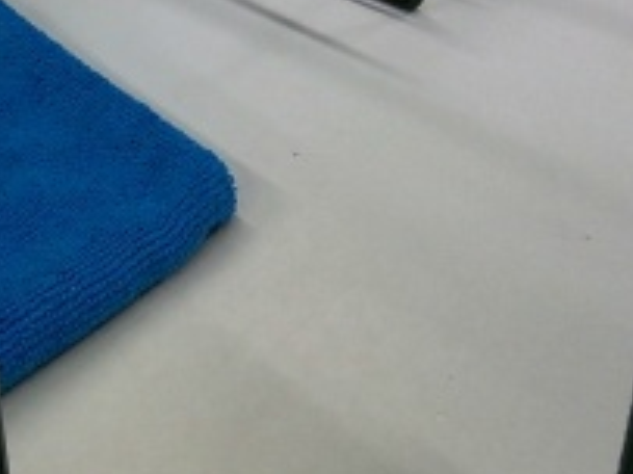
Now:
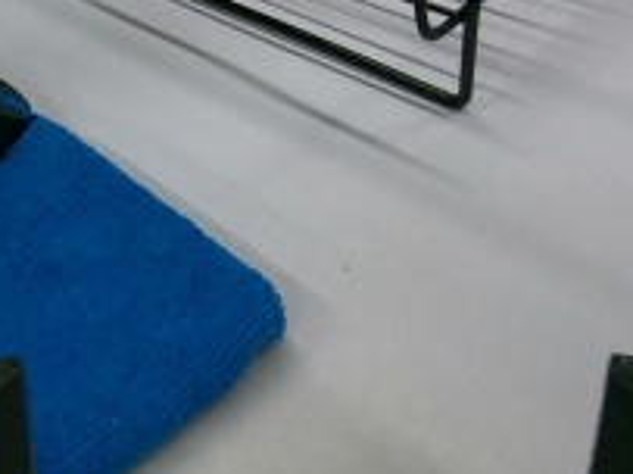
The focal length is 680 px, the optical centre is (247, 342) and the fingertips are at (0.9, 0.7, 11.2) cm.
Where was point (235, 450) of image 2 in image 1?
[188, 320]
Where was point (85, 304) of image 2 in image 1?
[45, 184]
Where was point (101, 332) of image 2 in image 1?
[61, 209]
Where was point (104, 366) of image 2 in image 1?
[63, 239]
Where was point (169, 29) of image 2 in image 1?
out of view
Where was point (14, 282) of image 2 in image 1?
out of view
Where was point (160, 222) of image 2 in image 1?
[117, 108]
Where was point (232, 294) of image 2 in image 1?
[188, 174]
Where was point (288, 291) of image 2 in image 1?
[240, 173]
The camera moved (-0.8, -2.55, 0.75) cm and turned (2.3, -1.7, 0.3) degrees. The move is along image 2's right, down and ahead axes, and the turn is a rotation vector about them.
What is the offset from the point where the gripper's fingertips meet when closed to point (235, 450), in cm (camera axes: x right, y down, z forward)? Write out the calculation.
Same point in image 1: (188, 320)
Lens distortion: small
Without the rotation = (188, 320) rotated by (-2.3, 1.7, -0.3) degrees = (208, 348)
Parallax in y = 348 - 450 = -102 px
Pixels from centre = 348 - 342 = 6 px
Depth = (focal length * move down - pixels from centre * move ahead) / parallax = (680 * (-2.55) - 6 * 0.75) / (-102) = (-1734 - 4.5) / (-102) = -1738.5 / (-102) = 17.0 cm
Right of the camera = (x - centre x) * depth / focal length = (235 - 247) * 17.0 / 680 = -0.3 cm
Down from the camera = (y - centre y) * depth / focal length = (450 - 342) * 17.0 / 680 = 2.7 cm
From the fingertips = (right, down, depth) - fingertips = (-0.3, 2.7, 17.0) - (0.9, 0.7, 11.2) = (-1.2, 2.0, 5.8) cm
Between the fingers? no
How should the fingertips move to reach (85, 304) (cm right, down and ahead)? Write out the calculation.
Same point in image 1: (45, 184)
Lens distortion: small
Without the rotation = (45, 184) rotated by (-2.3, 1.7, -0.3) degrees = (68, 215)
Parallax in y = 215 - 304 = -89 px
Pixels from centre = 215 - 342 = -127 px
Depth = (focal length * move down - pixels from centre * move ahead) / parallax = (680 * (-2.55) - (-127) * 0.75) / (-89) = (-1734 - (-95.25)) / (-89) = -1638.75 / (-89) = 18.4 cm
Right of the camera = (x - centre x) * depth / focal length = (85 - 247) * 18.4 / 680 = -4.4 cm
Down from the camera = (y - centre y) * depth / focal length = (304 - 342) * 18.4 / 680 = -1.0 cm
From the fingertips = (right, down, depth) - fingertips = (-4.4, -1.0, 18.4) - (0.9, 0.7, 11.2) = (-5.3, -1.7, 7.2) cm
Between the fingers? no
